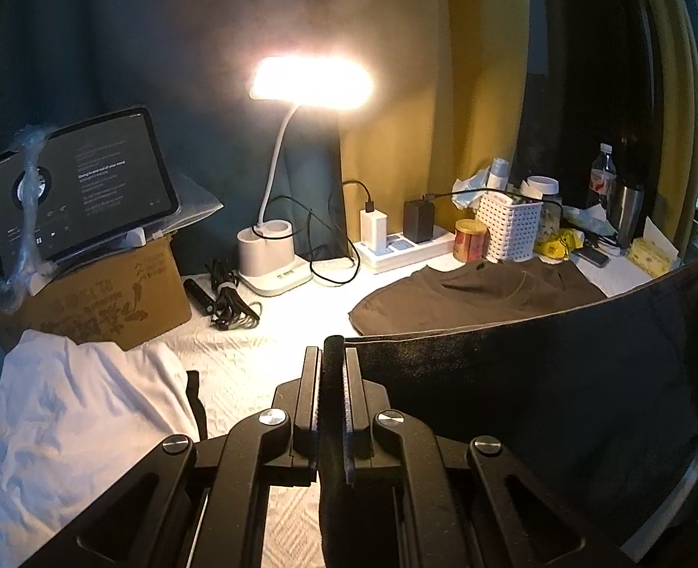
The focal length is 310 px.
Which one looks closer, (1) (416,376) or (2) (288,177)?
(1) (416,376)

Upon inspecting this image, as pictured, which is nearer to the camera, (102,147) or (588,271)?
(102,147)

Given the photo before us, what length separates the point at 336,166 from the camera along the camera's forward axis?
458 mm

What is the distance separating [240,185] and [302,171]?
0.096m

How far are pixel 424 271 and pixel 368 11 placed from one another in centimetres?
38.7

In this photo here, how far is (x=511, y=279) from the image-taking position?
0.415 m

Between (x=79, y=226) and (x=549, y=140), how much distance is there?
116.7 cm

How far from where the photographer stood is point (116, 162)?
0.893 ft

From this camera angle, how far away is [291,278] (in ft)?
1.490

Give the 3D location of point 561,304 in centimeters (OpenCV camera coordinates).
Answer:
(30.6, 3.1, 37.2)

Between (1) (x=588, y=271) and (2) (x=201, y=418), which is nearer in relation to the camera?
(2) (x=201, y=418)

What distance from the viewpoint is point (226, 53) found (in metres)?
0.276

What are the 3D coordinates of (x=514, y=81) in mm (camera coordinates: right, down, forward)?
(277, -326, 378)

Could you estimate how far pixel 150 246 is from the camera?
292 mm

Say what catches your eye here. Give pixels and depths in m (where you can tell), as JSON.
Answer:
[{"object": "brown T-shirt", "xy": [476, 298], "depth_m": 0.421}, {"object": "lit desk lamp", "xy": [309, 85], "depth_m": 0.256}, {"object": "cardboard box", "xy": [101, 298], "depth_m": 0.268}, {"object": "dark grey garment", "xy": [537, 374]}, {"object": "crumpled white garment", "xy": [81, 414], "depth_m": 0.187}, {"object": "power strip", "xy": [405, 247], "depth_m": 0.507}]

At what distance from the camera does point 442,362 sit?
0.140m

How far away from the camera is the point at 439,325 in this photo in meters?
0.380

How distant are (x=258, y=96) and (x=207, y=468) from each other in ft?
0.908
